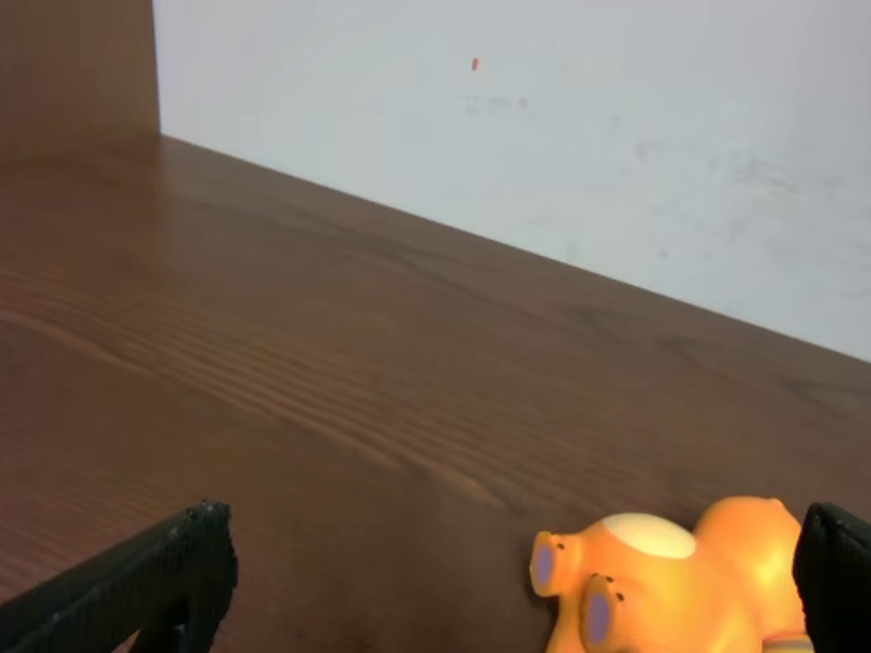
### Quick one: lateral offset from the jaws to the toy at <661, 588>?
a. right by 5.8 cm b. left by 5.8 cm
a. right by 5.8 cm

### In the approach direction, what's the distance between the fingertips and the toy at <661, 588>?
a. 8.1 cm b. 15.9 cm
a. 8.1 cm

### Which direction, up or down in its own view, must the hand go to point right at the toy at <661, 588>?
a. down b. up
a. down

